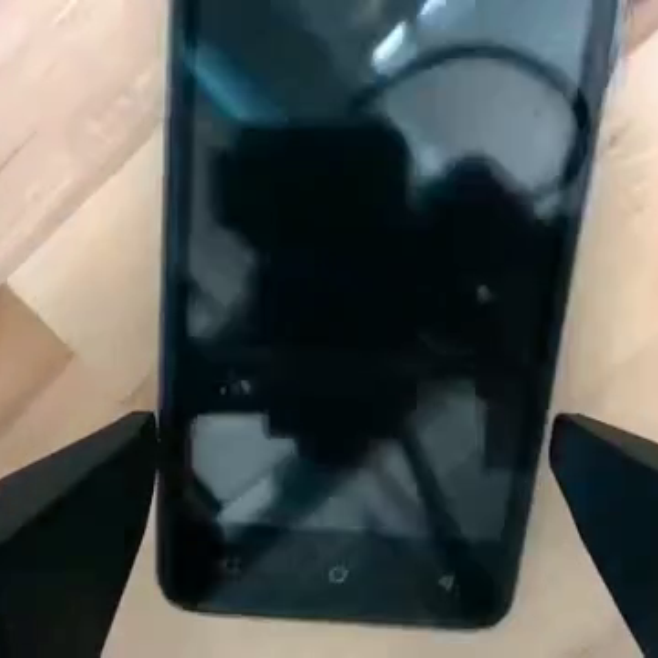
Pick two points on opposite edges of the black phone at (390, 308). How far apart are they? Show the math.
Physical span ≈ 6.8 cm
Opposite edges: (163, 301), (563, 315)
Apparent span = sqrt((563 - 163)^2 + (315 - 301)^2) = 400 px
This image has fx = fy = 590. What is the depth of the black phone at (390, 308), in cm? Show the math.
Distance from the camera = focal length * physical span / apparent span = 590 * 6.8 / 400 = 10.0 cm
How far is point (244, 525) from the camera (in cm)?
10.9
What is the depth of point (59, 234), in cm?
11.8
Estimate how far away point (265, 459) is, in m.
0.11
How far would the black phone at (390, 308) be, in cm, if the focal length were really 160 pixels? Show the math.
Distance from the camera = focal length * physical span / apparent span = 160 * 6.8 / 400 = 2.7 cm
